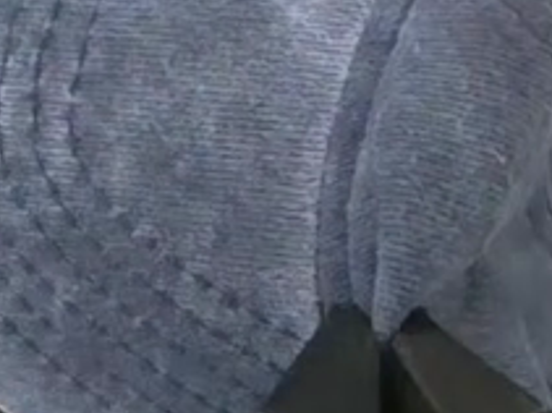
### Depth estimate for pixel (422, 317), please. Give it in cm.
Maybe 9.9 centimeters.

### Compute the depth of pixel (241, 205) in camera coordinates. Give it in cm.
Roughly 11.3 centimeters from the viewpoint.

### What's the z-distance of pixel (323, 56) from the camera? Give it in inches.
Pixel (323, 56) sits about 4.4 inches away.

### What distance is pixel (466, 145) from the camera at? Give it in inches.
Approximately 4.1 inches.

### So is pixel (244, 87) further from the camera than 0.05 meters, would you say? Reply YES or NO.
YES.

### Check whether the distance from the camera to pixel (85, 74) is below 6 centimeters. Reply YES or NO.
NO.

